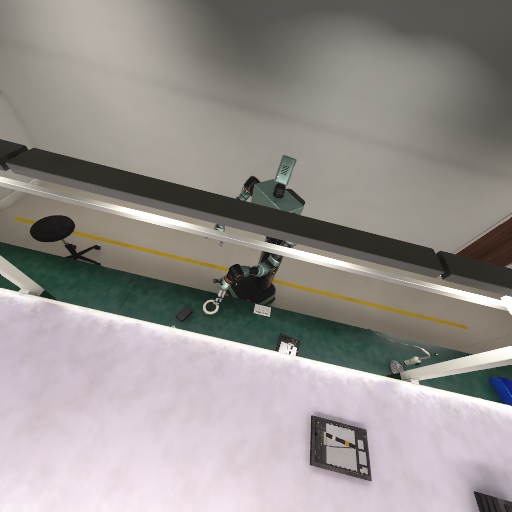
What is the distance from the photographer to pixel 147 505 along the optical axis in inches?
25.74

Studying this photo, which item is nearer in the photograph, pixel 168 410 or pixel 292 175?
pixel 168 410

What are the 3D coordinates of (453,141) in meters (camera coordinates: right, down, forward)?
(1.910, -1.107, 2.012)

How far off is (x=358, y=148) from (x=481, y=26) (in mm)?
1013

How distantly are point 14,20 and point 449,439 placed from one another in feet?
14.115

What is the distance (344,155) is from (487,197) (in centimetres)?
171.8

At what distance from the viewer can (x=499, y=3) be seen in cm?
138.7

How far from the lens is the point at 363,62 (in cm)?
170.5

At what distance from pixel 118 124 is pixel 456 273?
3.256 meters

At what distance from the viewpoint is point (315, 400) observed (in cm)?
90.6

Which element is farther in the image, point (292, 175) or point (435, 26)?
point (292, 175)

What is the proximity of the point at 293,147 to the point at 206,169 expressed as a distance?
3.684ft

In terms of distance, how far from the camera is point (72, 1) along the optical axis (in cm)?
171.7

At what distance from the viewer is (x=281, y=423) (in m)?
0.837

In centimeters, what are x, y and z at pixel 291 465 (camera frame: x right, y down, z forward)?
(13.1, 77.3, 76.7)

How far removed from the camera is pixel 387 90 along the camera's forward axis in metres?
1.811

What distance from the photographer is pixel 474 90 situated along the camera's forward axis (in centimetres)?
172.1

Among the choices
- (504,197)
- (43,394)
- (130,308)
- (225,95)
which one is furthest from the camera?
(504,197)

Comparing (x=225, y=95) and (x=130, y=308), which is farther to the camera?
(x=225, y=95)

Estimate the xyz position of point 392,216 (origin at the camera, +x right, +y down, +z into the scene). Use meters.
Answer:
(1.805, -0.522, 2.752)

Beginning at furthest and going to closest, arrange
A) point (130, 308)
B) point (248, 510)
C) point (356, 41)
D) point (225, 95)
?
point (225, 95) > point (356, 41) > point (130, 308) > point (248, 510)

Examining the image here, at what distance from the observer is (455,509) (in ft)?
2.534

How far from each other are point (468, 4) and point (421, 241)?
2.363m
